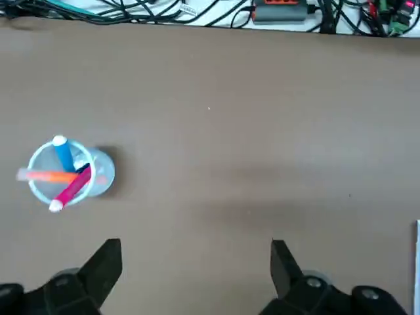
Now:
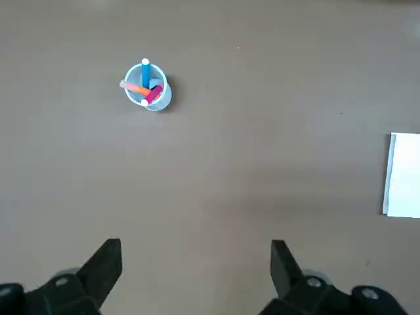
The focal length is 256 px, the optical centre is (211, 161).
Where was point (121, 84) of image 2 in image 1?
[19, 177]
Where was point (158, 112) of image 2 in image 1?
[96, 196]
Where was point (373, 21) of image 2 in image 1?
[383, 74]
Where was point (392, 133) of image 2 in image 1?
[417, 218]
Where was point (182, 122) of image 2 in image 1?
[130, 210]
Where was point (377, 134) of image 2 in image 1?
[397, 220]
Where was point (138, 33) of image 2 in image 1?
[69, 86]
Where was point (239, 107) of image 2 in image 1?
[211, 188]
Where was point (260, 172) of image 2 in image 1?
[242, 278]
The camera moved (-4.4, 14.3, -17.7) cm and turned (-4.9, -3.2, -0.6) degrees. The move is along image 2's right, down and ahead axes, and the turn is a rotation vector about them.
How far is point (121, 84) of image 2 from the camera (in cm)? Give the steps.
Same point in image 1: (19, 177)
Lens distortion: small
Corrected for the turn = (19, 177) rotated by (4.9, 3.2, 0.6) degrees = (41, 153)
Parallax in x = 41 - 121 = -80 px
Pixels from centre = 41 - 211 = -170 px
Depth = (focal length × move right - pixels from centre × move ahead) / parallax = (256 × (-4.4) - (-170) × (-17.7)) / (-80) = (-1126.4 - 3009) / (-80) = -4135.4 / (-80) = 51.7 cm
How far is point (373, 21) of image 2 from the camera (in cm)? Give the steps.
Same point in image 1: (383, 74)
Lens distortion: small
Corrected for the turn = (383, 74) rotated by (4.9, 3.2, 0.6) degrees = (412, 47)
Parallax in x = 412 - 373 = 39 px
Pixels from centre = 412 - 211 = 201 px
Depth = (focal length × move right - pixels from centre × move ahead) / parallax = (256 × (-4.4) - 201 × (-17.7)) / 39 = (-1126.4 - (-3557.7)) / 39 = 2431.3 / 39 = 62.3 cm
